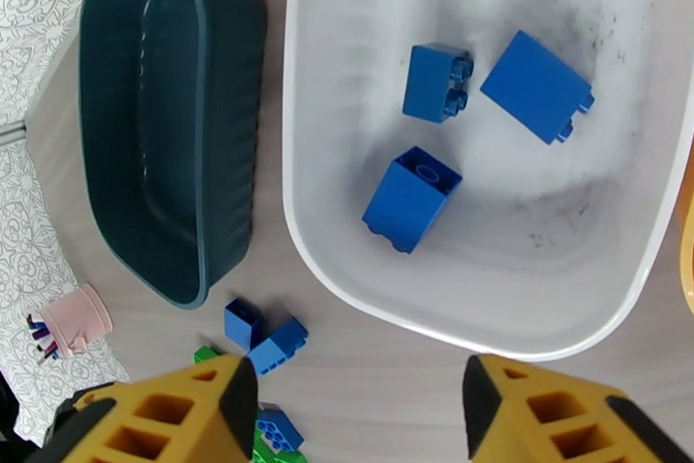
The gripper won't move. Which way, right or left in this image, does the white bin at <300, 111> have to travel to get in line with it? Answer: right
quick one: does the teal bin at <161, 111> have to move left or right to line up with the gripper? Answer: right
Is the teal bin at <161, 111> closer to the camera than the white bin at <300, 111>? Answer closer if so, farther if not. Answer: farther
